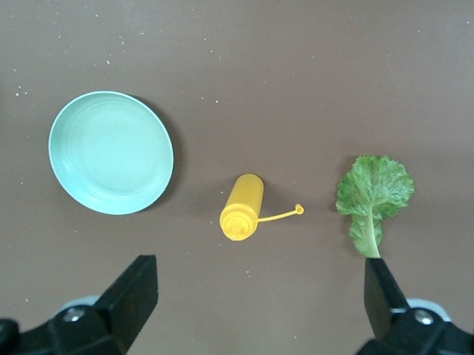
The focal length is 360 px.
Numbering the items starting from the image's left edge, which gets number 1, the lettuce leaf or the yellow squeeze bottle at x=240, y=217?
Answer:
The yellow squeeze bottle
If the lettuce leaf and the yellow squeeze bottle at x=240, y=217 were packed in a box in reverse order from how the photo shows them, which side would the lettuce leaf be on, right or left?
Answer:
Left
